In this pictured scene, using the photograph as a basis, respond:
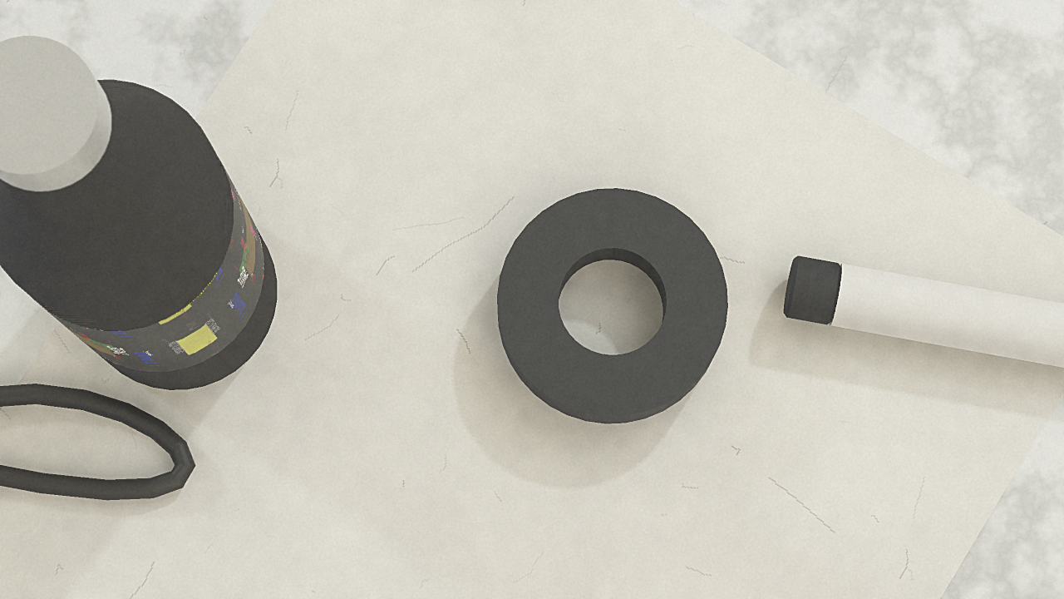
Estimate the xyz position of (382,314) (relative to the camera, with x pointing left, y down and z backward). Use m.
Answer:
(0.045, 0.005, -0.745)

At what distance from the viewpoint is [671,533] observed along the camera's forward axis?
2.410 ft

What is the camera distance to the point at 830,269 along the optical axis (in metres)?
0.731

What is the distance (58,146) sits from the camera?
517mm

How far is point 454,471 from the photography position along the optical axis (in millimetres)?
737

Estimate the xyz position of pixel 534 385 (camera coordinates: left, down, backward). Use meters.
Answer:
(-0.001, 0.025, -0.723)

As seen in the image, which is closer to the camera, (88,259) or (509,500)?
(88,259)

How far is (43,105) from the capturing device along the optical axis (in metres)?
0.518

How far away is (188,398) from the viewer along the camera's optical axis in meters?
0.741

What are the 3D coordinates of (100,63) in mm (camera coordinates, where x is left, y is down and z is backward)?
(133, -73, -758)

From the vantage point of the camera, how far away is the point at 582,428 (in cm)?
74.0

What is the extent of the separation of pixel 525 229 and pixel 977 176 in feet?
0.462

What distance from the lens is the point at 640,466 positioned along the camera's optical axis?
73.8cm

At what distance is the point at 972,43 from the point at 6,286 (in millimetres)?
305

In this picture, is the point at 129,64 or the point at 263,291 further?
the point at 129,64

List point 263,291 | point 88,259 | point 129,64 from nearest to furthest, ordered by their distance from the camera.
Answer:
point 88,259 → point 263,291 → point 129,64

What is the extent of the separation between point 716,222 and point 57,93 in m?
0.280

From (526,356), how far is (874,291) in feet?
0.344

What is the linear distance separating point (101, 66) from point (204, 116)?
36 millimetres

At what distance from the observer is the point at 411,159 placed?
753 millimetres

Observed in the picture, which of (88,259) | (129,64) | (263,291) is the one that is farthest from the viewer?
(129,64)

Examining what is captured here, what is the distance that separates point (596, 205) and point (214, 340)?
0.124 meters
